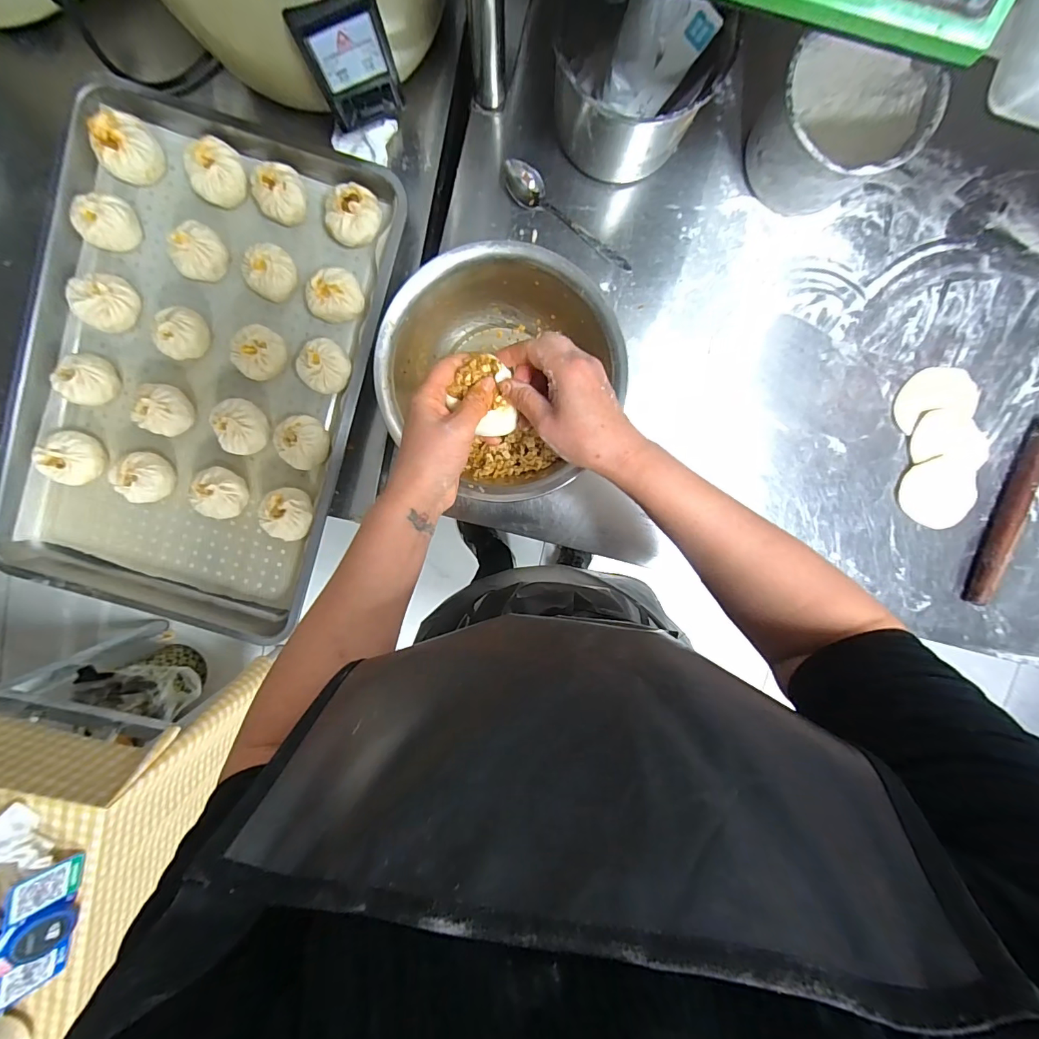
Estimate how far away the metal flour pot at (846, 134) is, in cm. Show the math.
Edge pixels: (878, 48), (788, 216)
Physical size ≈ 21.4 cm
Size in pixels = √((878 − 788)² + (216 − 48)²) = 191 px
Focal length ≈ 460 px
Depth = focal length × physical size / size in pixels = 460 × 21.4 / 191 = 51.5 cm
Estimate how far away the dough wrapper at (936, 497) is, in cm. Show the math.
Edge pixels: (896, 492), (977, 492)
Physical size ≈ 10.7 cm
Size in pixels = 977 − 896 = 81 px
Depth = focal length × physical size / size in pixels = 460 × 10.7 / 81 = 60.8 cm
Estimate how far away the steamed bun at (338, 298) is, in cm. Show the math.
Edge pixels: (305, 296), (364, 296)
Physical size ≈ 7.2 cm
Size in pixels = 364 − 305 = 59 px
Depth = focal length × physical size / size in pixels = 460 × 7.2 / 59 = 56.1 cm
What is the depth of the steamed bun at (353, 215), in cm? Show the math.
Edge pixels: (353, 182), (353, 248)
Physical size ≈ 7.8 cm
Size in pixels = 248 − 182 = 66 px
Depth = focal length × physical size / size in pixels = 460 × 7.8 / 66 = 54.4 cm
